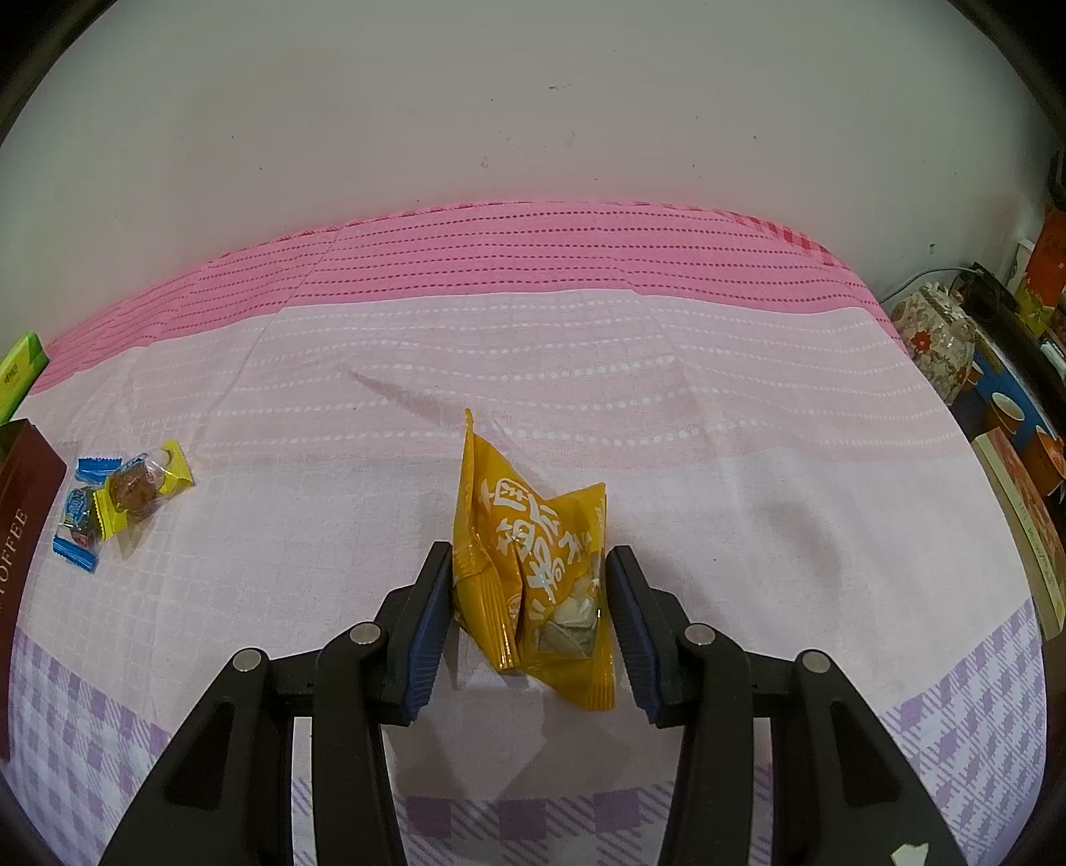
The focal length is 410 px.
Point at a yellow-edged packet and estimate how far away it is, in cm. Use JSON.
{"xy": [527, 557], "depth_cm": 9.1}
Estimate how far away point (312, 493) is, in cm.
14.0
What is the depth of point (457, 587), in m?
0.096
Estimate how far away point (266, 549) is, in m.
0.124
